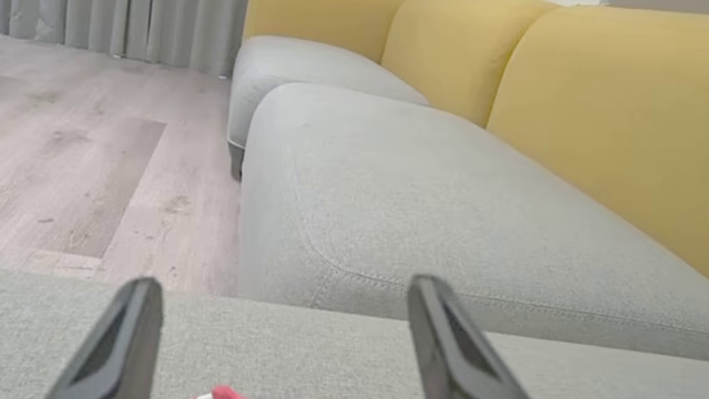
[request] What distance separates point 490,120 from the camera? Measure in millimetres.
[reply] approximately 1698 mm
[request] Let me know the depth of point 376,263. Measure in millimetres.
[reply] approximately 627 mm
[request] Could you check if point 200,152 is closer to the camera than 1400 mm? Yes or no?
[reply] no
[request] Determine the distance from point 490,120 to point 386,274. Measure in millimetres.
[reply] approximately 1158 mm
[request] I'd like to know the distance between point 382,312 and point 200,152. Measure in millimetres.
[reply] approximately 1549 mm
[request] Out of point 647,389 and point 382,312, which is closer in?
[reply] point 647,389
